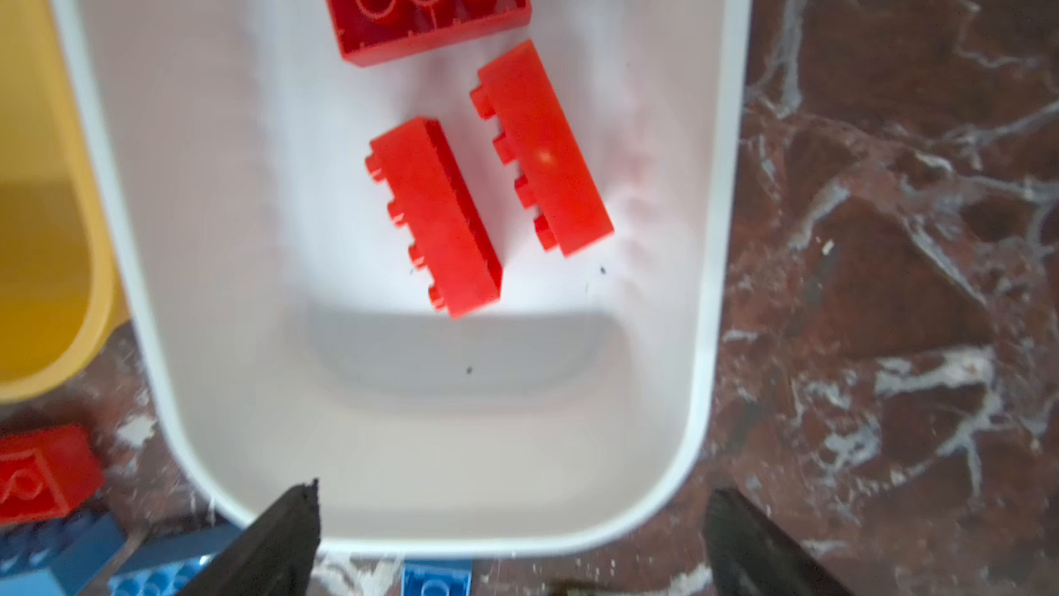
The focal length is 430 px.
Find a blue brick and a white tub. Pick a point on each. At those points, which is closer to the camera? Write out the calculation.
Blue brick: pixel (434, 580), depth ≈ 20.2 cm
White tub: pixel (511, 428), depth ≈ 18.1 cm
Compare the depths: 18.1 < 20.2
Answer: white tub
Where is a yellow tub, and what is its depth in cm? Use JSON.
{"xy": [17, 306], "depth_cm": 18.2}
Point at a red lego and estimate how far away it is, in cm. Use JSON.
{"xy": [516, 95], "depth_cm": 13.5}
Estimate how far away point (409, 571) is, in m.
0.200
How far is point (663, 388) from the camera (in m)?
0.141
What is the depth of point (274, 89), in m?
0.163
